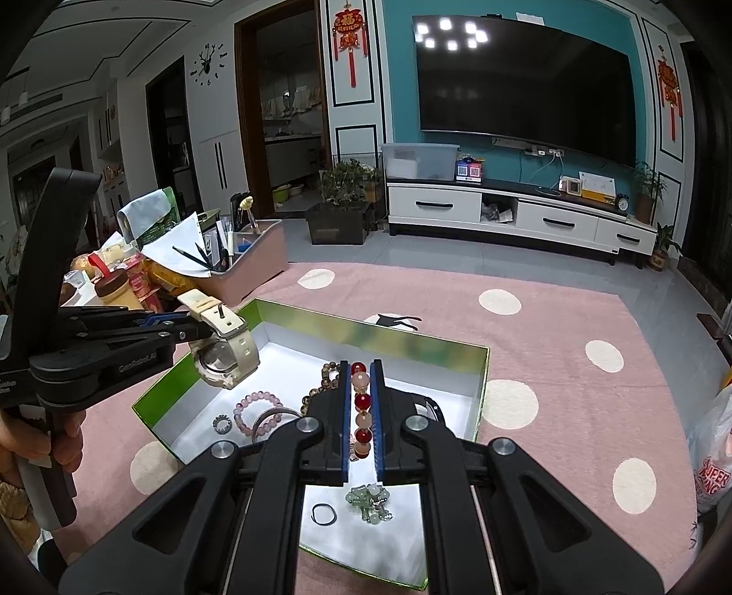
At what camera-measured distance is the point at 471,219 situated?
1638 mm

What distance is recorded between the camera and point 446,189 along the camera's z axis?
1585 millimetres

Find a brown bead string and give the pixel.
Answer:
(327,375)

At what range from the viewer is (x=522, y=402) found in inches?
9.99

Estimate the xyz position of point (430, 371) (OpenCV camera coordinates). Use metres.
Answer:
(0.069, 0.075, 0.272)

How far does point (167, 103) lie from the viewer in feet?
8.15

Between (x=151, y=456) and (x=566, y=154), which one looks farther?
(x=566, y=154)

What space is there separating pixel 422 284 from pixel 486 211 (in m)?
1.44

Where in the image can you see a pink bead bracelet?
(259, 410)

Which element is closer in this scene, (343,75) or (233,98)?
(343,75)

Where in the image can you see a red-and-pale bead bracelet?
[362, 403]

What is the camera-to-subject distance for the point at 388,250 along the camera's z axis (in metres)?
1.70

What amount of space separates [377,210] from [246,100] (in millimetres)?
1685

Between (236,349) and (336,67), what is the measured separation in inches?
88.60

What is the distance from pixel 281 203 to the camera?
309.2 cm

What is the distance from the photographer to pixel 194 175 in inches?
101.12

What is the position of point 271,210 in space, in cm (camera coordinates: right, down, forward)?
(-95.1, -90.6, 274.4)

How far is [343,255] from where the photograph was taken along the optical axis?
66.84 inches

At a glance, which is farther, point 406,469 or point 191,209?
point 191,209

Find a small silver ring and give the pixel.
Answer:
[222, 424]

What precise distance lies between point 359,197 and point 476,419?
6.266ft
